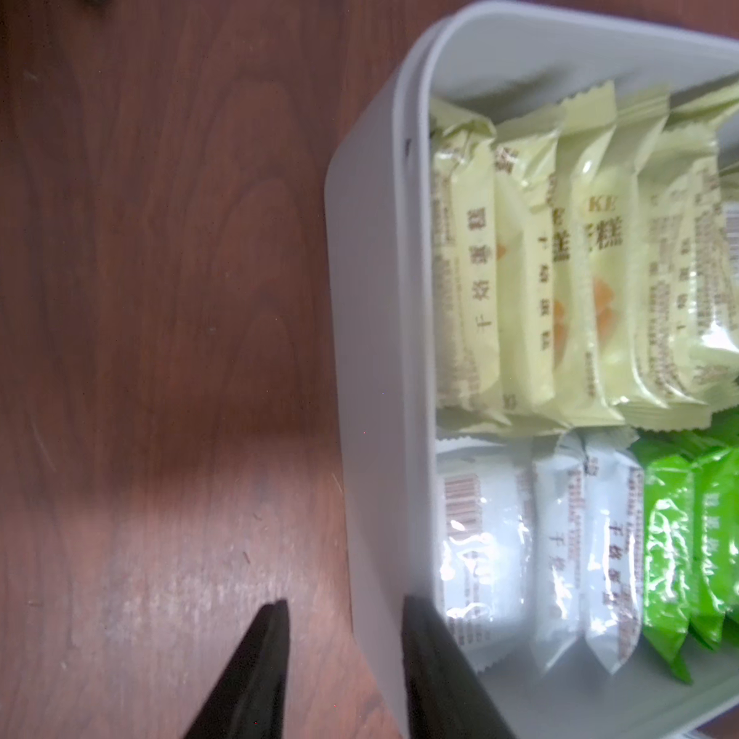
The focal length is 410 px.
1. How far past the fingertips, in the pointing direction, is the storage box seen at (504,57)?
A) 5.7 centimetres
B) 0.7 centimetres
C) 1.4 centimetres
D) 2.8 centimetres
A
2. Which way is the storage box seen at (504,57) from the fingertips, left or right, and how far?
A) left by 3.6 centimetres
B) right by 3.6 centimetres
B
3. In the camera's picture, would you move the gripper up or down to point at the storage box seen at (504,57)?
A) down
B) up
B
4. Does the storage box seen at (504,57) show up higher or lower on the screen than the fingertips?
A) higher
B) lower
A
